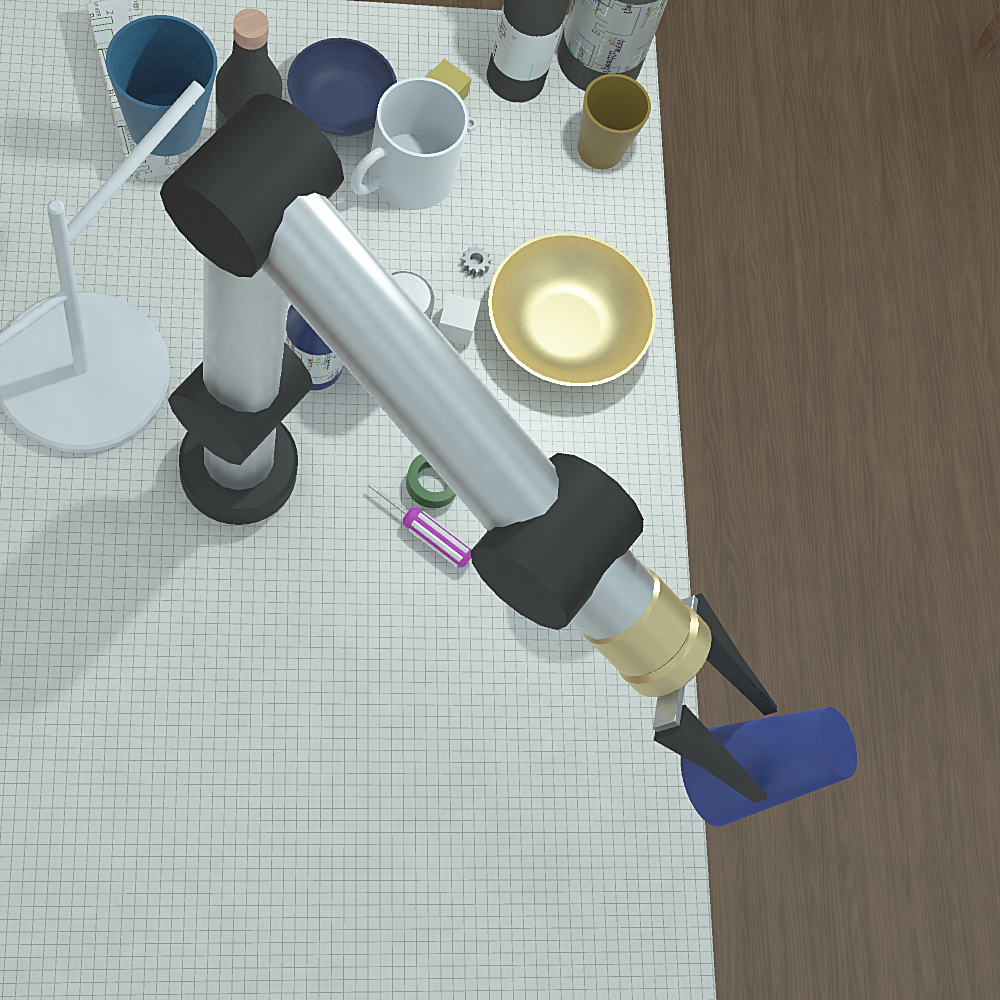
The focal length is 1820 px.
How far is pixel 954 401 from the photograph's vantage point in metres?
2.51

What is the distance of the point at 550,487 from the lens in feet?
3.92

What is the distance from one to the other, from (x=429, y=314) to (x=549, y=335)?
0.19 meters

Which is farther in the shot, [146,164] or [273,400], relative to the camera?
[146,164]

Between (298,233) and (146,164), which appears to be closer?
(298,233)

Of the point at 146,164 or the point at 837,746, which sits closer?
the point at 837,746

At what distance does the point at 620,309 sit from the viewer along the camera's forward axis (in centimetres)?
176.7

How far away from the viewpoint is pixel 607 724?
5.359ft

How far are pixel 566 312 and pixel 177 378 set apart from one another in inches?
14.86

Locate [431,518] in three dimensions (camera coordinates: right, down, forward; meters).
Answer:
(-0.062, 0.017, 1.661)

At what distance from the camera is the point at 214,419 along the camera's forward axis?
4.746 feet

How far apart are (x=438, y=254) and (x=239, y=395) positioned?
40.7 cm

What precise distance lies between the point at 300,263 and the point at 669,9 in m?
1.66

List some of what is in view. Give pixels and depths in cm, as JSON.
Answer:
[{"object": "screwdriver", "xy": [433, 534], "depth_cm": 165.0}, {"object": "cup", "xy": [774, 762], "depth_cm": 132.3}]

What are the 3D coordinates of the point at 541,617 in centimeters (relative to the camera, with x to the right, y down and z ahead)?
(2.8, 7.9, 122.1)

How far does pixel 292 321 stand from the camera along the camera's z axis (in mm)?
1615

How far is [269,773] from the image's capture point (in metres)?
1.57

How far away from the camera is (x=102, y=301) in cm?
168.8
